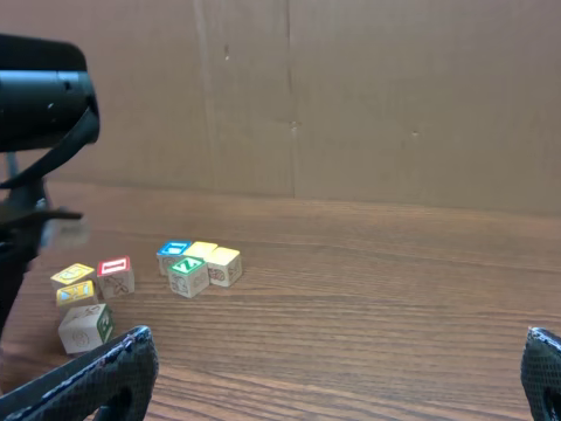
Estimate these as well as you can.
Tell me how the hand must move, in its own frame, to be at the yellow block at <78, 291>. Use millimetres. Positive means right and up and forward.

[-253, -154, 225]

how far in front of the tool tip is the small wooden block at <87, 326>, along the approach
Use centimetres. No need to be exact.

18

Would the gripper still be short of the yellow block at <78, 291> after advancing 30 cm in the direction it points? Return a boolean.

false

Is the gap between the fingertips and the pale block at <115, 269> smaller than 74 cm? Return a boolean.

true

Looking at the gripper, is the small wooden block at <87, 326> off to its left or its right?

left

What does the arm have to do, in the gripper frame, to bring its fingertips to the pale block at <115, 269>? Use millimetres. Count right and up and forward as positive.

[-237, -153, 262]

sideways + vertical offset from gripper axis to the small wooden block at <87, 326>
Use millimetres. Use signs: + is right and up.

[-218, -157]

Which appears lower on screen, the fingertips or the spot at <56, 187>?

the fingertips

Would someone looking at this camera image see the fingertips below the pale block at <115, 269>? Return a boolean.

true

